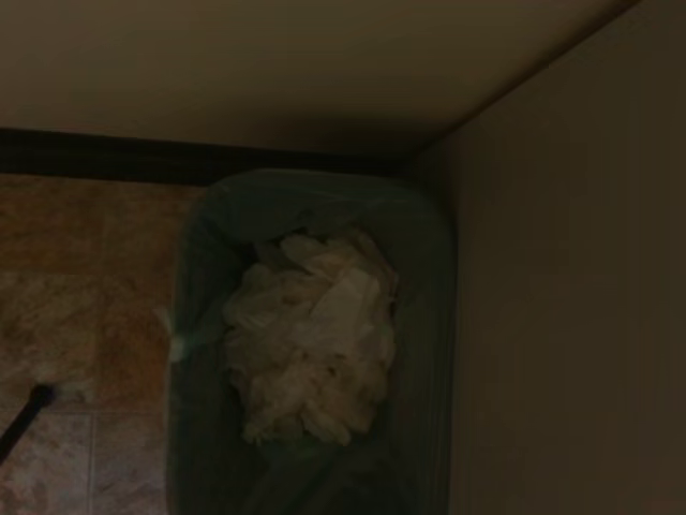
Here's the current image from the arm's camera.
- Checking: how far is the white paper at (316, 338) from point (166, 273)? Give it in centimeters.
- 38.4cm
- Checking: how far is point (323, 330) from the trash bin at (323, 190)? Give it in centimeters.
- 23.3cm
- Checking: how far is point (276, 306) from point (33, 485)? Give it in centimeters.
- 57.3cm
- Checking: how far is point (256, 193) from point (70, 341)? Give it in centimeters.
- 58.2cm
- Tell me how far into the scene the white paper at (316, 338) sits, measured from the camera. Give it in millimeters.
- 845mm
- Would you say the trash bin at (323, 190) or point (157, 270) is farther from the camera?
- Point (157, 270)
